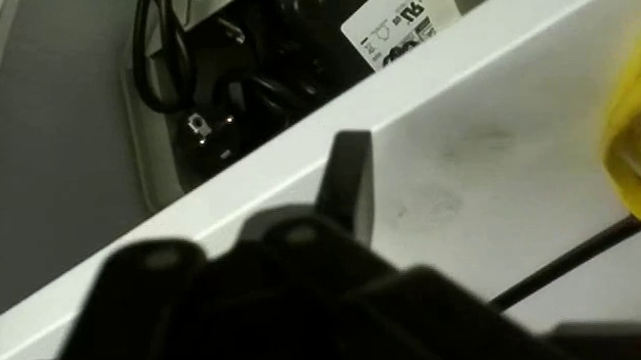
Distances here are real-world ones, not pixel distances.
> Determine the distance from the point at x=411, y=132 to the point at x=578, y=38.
The vector from the point at x=411, y=132 to the point at x=578, y=38 has a length of 4.6 cm.
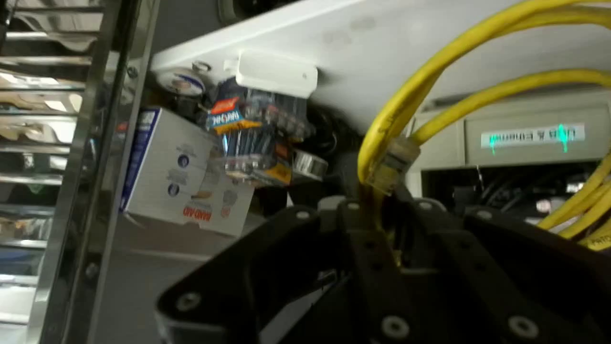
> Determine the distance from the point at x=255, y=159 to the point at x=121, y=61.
The vector from the point at x=255, y=159 to the point at x=121, y=61 has a length of 14.7 cm.
